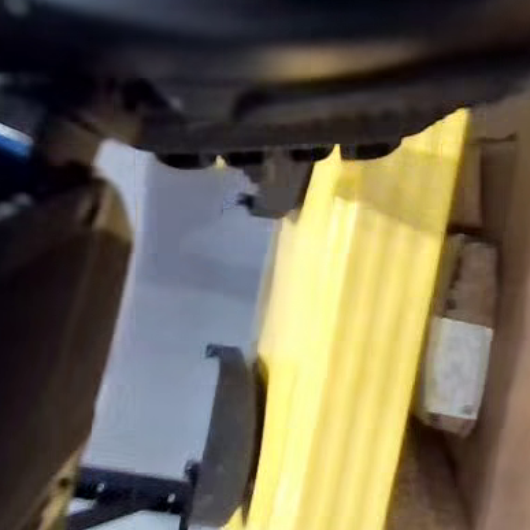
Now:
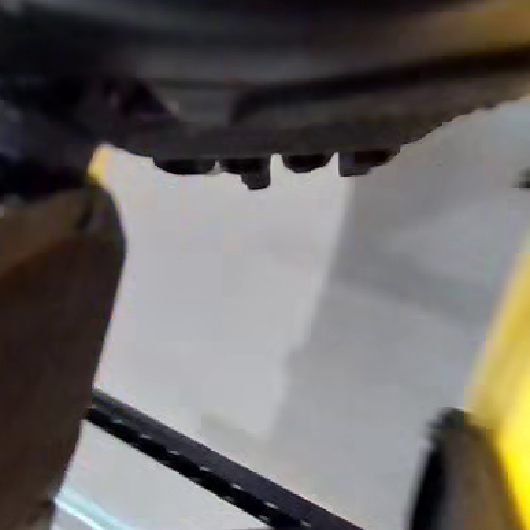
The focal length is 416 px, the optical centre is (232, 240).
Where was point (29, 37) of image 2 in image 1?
on the gripper
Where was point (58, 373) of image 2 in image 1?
on the gripper
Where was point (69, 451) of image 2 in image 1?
on the gripper
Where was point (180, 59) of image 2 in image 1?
on the gripper
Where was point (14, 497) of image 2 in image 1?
on the gripper
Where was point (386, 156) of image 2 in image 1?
on the gripper
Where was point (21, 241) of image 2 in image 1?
on the gripper
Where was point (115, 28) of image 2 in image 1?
on the gripper
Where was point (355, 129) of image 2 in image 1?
on the gripper
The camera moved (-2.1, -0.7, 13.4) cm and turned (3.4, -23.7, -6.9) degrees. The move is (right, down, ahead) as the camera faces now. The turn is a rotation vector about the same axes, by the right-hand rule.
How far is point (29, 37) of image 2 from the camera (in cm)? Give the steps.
In image 1: it moves with the camera, so can't triangulate
Depth by eye: about 5.0 cm
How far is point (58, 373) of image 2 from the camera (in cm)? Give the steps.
In image 1: it moves with the camera, so can't triangulate
Depth by eye: about 7.0 cm
